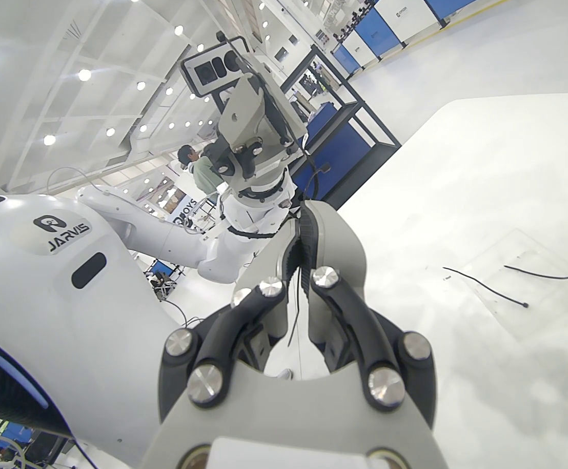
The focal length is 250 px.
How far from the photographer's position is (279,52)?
5.695m

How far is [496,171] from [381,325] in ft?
1.633

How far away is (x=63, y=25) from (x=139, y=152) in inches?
127.80

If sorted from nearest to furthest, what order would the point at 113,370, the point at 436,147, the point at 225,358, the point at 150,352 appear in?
the point at 225,358 → the point at 113,370 → the point at 150,352 → the point at 436,147

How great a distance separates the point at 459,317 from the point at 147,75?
6.400 m

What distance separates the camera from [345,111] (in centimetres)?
128.1

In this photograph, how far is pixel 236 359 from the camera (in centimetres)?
7.0

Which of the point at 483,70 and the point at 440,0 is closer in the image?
the point at 483,70

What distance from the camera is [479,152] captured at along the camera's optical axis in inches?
18.50

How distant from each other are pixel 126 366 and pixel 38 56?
457.5 centimetres

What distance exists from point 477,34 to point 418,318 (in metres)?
3.453

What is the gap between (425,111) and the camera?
2.116 meters

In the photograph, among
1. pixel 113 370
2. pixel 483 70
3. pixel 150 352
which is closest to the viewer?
pixel 113 370

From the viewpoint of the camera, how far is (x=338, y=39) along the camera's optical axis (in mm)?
5157

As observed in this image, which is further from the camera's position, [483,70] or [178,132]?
[178,132]

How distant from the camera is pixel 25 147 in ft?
11.643

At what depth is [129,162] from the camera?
5.813 m

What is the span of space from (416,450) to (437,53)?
4.008 m

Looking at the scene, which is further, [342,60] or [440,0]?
[342,60]

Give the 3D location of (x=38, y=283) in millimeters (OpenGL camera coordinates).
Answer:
(-279, -57, -265)

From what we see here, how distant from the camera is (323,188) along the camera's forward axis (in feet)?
5.514

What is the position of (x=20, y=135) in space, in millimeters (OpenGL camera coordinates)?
(-4001, 1480, -3332)

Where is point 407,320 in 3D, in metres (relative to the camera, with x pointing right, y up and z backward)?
(0.188, -0.132, -0.377)
